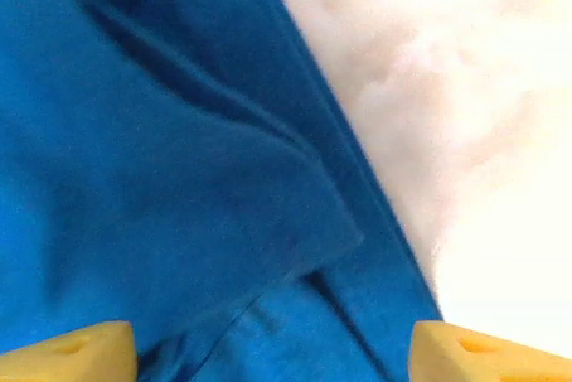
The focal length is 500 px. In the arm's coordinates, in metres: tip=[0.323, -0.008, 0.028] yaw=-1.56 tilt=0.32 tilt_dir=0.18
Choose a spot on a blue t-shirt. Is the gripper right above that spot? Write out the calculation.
Blue t-shirt: at (111, 138)
Where the gripper would land: (276, 311)
Error right in the picture ≈ -0.034 m
Error up in the picture ≈ 0.038 m
Picture right, in the arm's axes = (cos(yaw), sin(yaw)) = (cos(-1.56), sin(-1.56)) = (0.011, -1.000)
Picture up, in the arm's axes = (-sin(yaw), cos(yaw)) = (1.000, 0.011)
Move = error right × picture right + error up × picture up = -0.034 × (0.011, -1.000) + 0.038 × (1.000, 0.011) = (0.038, 0.034) m
Goal = tip + move = (0.323, -0.008) + (0.038, 0.034) = (0.361, 0.026) m
Length of the move = √(0.038² + 0.034²) = 0.051 m
Lined up (within 0.02 m)? 0.051 ≥ 0.02, so no
